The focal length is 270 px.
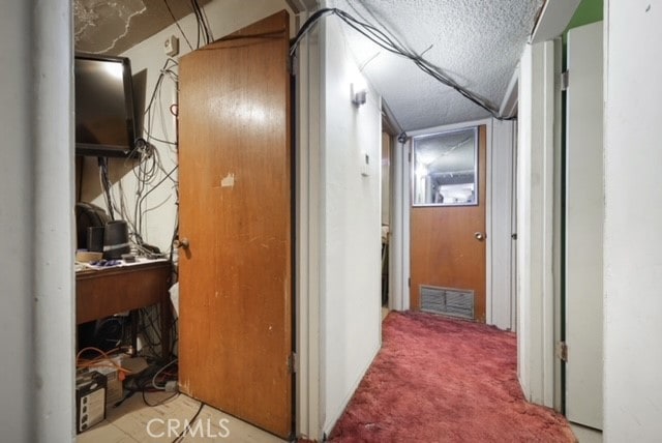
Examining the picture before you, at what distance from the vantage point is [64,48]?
392 millimetres

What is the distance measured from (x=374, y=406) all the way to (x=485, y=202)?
224 centimetres

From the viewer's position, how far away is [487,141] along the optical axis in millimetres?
2789

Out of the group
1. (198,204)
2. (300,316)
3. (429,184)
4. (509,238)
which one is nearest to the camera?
(300,316)

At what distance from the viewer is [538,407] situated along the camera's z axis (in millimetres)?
1531

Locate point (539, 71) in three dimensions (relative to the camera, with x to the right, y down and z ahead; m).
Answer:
(1.18, -0.84, 1.52)

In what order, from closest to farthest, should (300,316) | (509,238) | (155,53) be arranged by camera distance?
1. (300,316)
2. (155,53)
3. (509,238)

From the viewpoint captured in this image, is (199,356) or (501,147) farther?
(501,147)

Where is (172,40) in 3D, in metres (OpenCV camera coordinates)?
(-1.08, -1.23, 1.82)

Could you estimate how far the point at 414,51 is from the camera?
171 centimetres

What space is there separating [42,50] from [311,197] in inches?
37.9

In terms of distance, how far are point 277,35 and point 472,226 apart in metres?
2.54

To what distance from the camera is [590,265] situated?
4.49 ft

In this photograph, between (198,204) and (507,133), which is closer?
(198,204)

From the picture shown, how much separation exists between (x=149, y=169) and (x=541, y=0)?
102 inches

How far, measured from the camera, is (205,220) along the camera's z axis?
1519 millimetres

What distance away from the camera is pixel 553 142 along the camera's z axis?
1.49 meters

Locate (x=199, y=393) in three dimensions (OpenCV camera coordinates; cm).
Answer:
(-76, 99, 155)

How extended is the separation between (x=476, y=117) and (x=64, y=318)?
3257 millimetres

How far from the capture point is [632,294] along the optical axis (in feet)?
2.13

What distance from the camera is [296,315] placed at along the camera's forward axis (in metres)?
1.30

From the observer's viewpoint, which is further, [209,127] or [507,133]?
[507,133]

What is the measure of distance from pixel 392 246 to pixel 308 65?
93.7 inches
